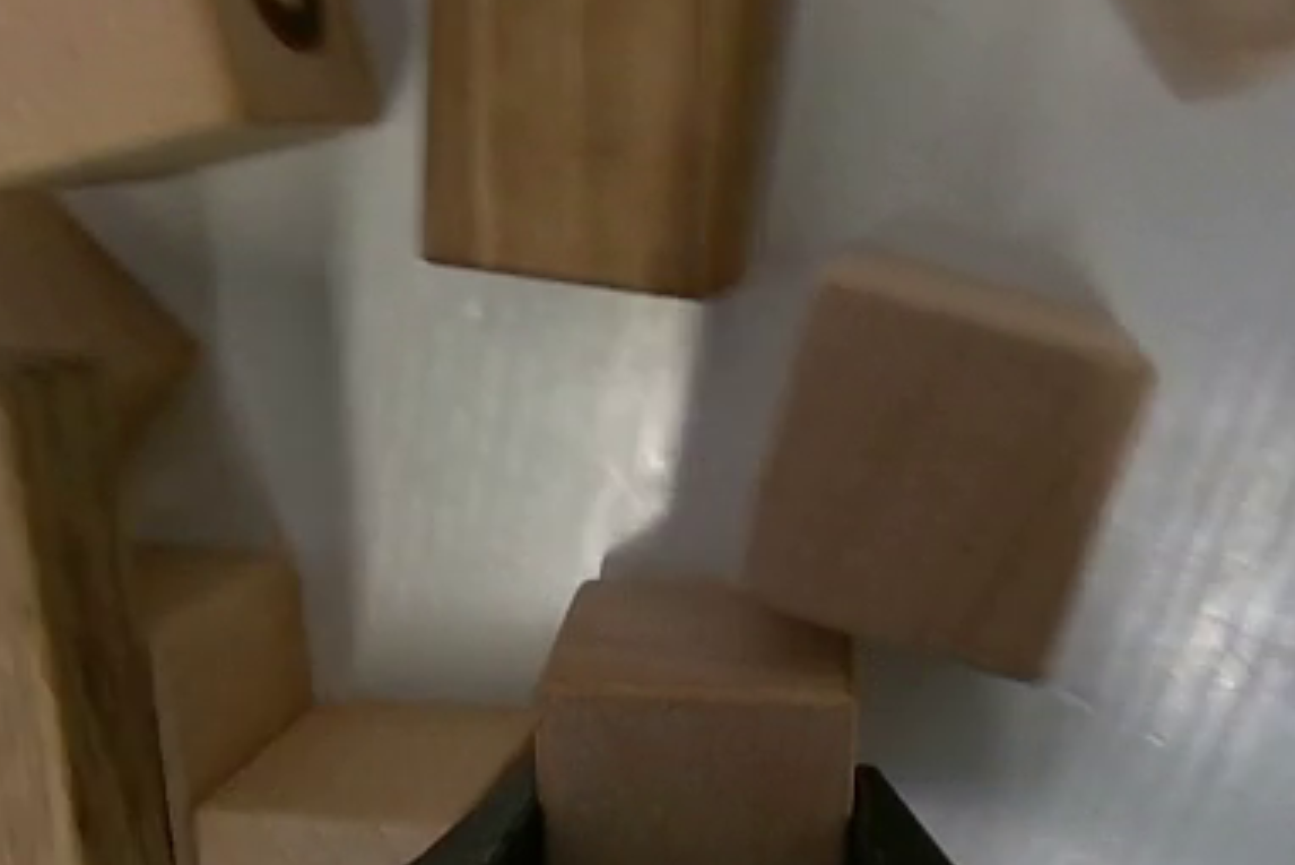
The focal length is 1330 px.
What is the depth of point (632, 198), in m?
0.12
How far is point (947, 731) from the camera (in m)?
0.15
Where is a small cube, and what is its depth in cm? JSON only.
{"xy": [957, 418], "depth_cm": 11.1}
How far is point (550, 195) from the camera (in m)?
0.12
